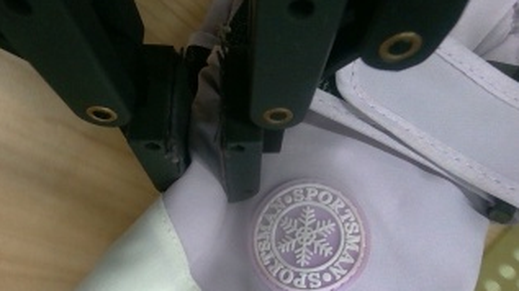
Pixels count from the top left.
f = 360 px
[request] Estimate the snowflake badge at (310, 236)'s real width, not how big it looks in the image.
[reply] 2.9 centimetres, roughly.
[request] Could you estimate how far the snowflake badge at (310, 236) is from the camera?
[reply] The camera is 9.1 centimetres from the snowflake badge at (310, 236).
